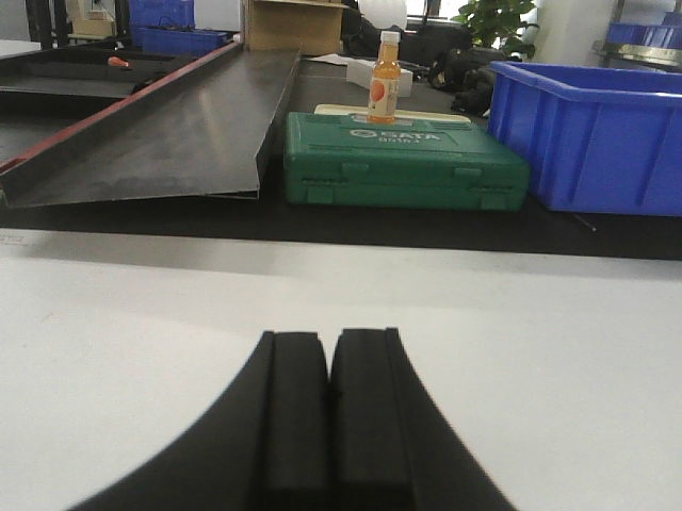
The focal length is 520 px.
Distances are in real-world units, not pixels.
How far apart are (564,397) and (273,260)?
35.2cm

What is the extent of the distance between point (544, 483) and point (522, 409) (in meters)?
0.075

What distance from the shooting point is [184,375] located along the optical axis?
445mm

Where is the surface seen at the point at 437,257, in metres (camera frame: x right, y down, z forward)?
(0.143, 0.033, 0.694)

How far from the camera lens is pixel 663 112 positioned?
0.699 meters

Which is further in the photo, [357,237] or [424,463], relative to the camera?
[357,237]

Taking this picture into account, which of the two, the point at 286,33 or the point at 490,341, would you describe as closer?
the point at 490,341

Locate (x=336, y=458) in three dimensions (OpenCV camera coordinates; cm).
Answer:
(0.1, 3.4, 7.9)

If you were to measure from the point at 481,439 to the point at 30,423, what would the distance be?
333 mm

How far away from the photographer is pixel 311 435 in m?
0.083

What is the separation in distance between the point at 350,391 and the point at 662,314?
629mm

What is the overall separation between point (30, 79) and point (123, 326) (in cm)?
201.4

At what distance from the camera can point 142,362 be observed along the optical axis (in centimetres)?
45.6

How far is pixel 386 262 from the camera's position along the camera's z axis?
2.187 ft

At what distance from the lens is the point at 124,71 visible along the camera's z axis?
2.197 metres

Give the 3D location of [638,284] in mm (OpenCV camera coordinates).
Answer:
(385, 65, 661)

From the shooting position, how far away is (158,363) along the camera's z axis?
0.456 metres

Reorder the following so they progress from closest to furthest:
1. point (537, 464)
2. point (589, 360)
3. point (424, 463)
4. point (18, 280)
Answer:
1. point (424, 463)
2. point (537, 464)
3. point (589, 360)
4. point (18, 280)

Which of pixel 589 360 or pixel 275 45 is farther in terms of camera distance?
pixel 275 45

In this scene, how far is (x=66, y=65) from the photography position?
2.251 m

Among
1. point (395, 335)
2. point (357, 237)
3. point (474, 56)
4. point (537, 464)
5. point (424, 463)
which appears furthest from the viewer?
point (474, 56)

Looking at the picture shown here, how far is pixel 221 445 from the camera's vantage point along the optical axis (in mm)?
78

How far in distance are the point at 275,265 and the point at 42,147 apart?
15.41 inches
